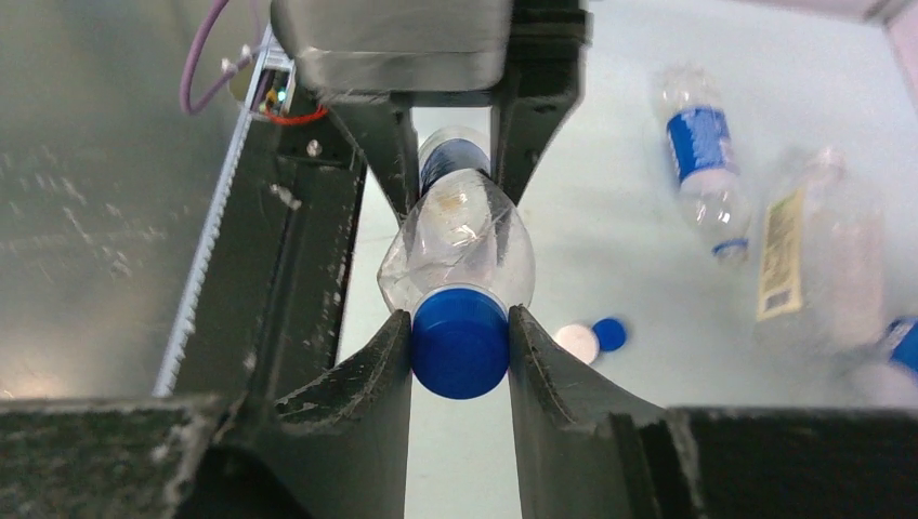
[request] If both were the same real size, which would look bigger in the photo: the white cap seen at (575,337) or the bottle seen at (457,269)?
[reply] the bottle
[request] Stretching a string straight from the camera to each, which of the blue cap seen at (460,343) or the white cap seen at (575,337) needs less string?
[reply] the blue cap
